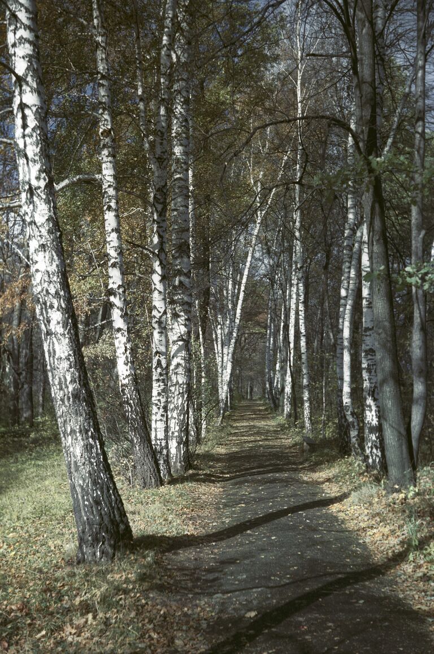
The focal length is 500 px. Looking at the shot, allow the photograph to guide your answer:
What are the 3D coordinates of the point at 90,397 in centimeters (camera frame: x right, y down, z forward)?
(-141, 79, 551)

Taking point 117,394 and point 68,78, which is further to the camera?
point 117,394

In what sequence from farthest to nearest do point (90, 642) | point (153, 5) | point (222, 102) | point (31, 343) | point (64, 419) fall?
point (31, 343), point (222, 102), point (153, 5), point (64, 419), point (90, 642)

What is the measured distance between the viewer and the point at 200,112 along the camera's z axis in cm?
1309

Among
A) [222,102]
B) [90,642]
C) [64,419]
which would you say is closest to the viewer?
[90,642]

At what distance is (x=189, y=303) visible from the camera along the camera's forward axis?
10.3 m

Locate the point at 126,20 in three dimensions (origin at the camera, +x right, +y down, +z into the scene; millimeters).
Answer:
(-1812, -6158, 9953)

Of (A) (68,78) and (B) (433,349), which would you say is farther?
(B) (433,349)

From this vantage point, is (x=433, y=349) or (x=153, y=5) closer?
(x=153, y=5)

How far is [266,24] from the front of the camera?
9.27 metres

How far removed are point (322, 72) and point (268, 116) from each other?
2.09 meters

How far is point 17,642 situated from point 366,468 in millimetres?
7208

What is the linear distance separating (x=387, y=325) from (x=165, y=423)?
15.5 feet

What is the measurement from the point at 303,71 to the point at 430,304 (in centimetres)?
765

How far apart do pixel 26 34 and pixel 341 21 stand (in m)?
4.47

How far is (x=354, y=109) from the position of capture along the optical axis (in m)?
11.2

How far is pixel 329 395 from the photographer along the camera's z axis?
2386 cm

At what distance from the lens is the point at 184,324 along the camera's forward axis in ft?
33.3

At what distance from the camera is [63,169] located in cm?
1100

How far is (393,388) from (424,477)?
140cm

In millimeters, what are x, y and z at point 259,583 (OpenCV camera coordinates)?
(432, 2634, 5082)

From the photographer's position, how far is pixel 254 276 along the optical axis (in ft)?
85.8

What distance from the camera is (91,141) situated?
11.0 meters
